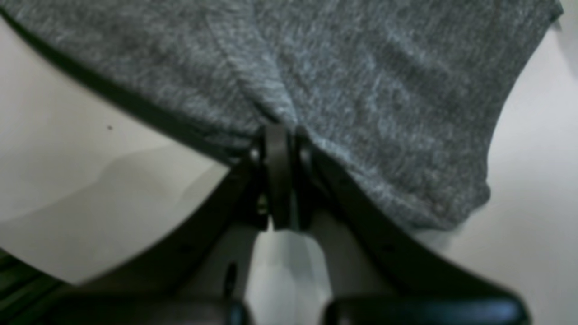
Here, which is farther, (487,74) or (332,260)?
(487,74)

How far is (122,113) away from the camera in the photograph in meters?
0.13

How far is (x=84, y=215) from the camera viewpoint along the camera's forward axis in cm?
12.5

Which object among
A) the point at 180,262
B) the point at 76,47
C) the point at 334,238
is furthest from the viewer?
the point at 76,47

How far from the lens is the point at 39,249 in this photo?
0.401ft

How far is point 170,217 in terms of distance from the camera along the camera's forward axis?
0.430ft

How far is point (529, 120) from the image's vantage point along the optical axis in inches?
6.30

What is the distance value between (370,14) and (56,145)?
181mm

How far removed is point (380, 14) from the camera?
5.62 inches

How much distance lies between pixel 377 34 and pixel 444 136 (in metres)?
0.07

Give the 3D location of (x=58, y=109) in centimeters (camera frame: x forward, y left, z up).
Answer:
(12.2, 11.5, 2.7)

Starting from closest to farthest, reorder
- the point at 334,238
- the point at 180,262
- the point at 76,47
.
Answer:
the point at 180,262
the point at 334,238
the point at 76,47

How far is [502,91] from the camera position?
0.15 metres

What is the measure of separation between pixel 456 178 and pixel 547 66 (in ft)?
0.34

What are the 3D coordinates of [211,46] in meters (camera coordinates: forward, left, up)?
(0.122, 0.039, 0.057)

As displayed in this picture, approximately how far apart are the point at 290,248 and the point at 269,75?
0.303 ft

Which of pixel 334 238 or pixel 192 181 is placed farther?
pixel 192 181

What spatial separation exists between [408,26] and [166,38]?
0.442ft

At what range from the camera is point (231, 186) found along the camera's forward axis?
81 millimetres

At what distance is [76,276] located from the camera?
0.410 feet

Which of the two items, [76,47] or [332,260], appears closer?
[332,260]

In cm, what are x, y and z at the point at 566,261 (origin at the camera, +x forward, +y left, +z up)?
(16.6, -19.0, -6.8)

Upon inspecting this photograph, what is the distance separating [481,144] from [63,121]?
9.29 inches
